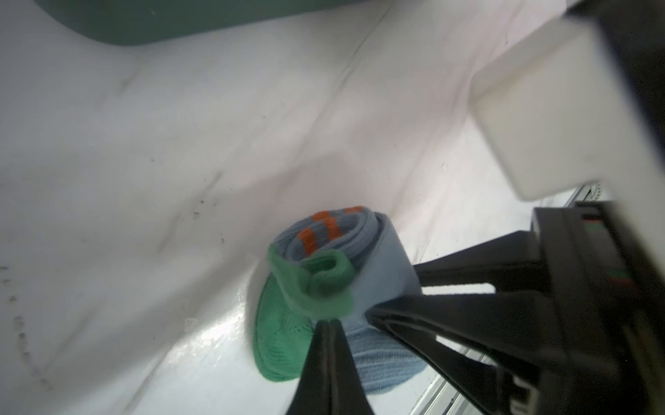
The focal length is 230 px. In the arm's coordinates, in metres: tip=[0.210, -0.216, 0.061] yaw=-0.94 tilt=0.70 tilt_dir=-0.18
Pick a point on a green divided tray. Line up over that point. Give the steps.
Green divided tray: pixel (116, 22)
Where the gripper would land: (279, 292)
Gap right in the picture ≈ -0.069 m
Gap up in the picture ≈ 0.111 m
Picture right, in the arm's axes = (cos(yaw), sin(yaw)) = (cos(-0.94), sin(-0.94)) = (0.590, -0.808)
Picture up, in the arm's axes = (-sin(yaw), cos(yaw)) = (0.808, 0.590)
Move = gap right × picture right + gap up × picture up = -0.069 × (0.590, -0.808) + 0.111 × (0.808, 0.590) = (0.049, 0.121) m
Goal = tip + move = (0.210, -0.216) + (0.049, 0.121) = (0.259, -0.095) m
Distance to move = √(0.049² + 0.121²) = 0.131 m
Already lined up (within 0.02 m)? 0.131 ≥ 0.02, so no
